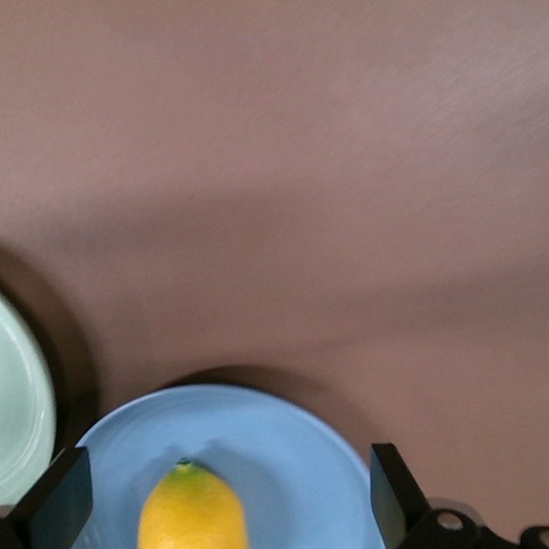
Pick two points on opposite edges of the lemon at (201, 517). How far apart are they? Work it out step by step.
Actual size ≈ 5.7 cm
Edge pixels: (140, 517), (243, 517)
Size in the image = 243 − 140 = 103 px
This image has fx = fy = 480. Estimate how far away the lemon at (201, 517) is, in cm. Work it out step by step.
Distance from the camera = focal length × actual size ÷ size in the image = 480 × 5.7 ÷ 103 = 26.6 cm
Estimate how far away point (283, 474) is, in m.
0.284
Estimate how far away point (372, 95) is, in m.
0.239
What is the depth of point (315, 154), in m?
0.248
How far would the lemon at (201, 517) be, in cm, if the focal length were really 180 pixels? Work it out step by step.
Distance from the camera = focal length × actual size ÷ size in the image = 180 × 5.7 ÷ 103 = 10.0 cm
